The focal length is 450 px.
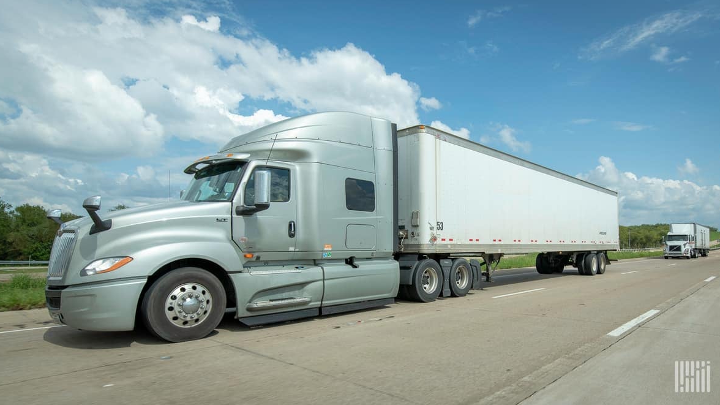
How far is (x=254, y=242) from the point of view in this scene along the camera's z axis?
6823mm

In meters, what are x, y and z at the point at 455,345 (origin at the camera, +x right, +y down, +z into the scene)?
(1.24, 1.85, 5.82)

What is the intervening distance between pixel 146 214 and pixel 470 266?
7.81 meters

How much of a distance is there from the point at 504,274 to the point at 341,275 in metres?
14.0

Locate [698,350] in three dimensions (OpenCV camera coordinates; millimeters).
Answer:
(4352, 1898, 5789)

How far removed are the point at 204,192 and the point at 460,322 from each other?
465 centimetres

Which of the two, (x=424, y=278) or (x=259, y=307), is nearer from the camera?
(x=259, y=307)

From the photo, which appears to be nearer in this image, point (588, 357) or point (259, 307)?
point (588, 357)

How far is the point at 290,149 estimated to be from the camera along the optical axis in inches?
298

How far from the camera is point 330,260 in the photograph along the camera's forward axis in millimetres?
7978

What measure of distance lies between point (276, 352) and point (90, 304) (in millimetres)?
2313

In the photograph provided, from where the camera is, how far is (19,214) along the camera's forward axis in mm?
76668

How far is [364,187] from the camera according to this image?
337 inches

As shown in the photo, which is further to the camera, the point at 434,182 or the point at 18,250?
the point at 18,250

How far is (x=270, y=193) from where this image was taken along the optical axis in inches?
276

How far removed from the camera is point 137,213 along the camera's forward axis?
19.3 ft

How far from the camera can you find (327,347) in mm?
5763

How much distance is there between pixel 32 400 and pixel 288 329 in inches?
138

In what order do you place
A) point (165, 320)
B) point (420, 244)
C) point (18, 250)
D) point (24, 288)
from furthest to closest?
1. point (18, 250)
2. point (24, 288)
3. point (420, 244)
4. point (165, 320)

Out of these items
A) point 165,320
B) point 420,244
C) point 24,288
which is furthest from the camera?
point 24,288

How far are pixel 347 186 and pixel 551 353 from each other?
4297 mm

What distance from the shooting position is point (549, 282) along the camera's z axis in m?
15.2

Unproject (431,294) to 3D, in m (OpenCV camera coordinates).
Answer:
(1.60, 2.04, 10.03)
